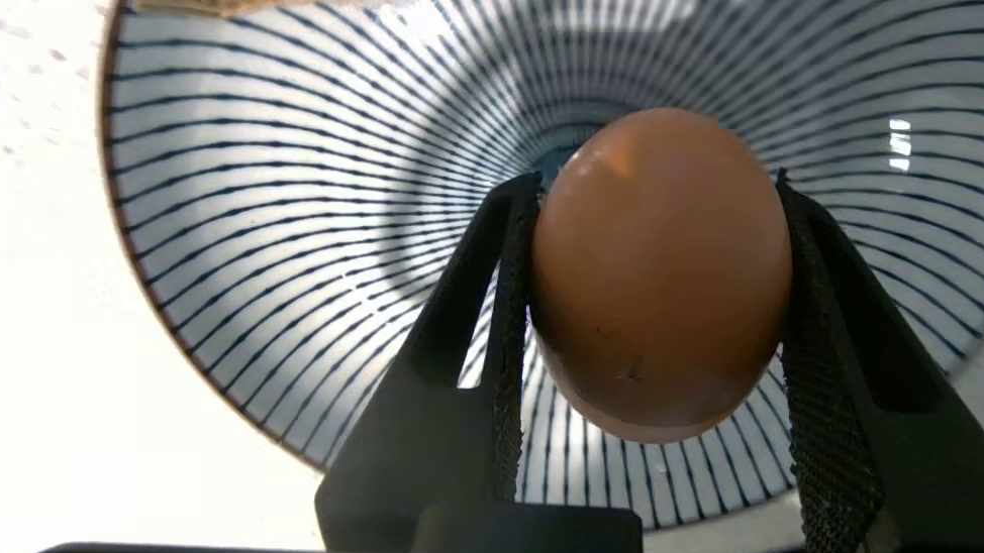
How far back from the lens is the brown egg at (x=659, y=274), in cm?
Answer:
~9.7 cm
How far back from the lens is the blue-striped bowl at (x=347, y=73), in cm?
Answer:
~13.1 cm
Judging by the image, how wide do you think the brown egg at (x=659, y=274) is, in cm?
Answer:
~4.2 cm
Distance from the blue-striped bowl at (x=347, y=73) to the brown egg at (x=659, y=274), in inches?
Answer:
~3.1 in
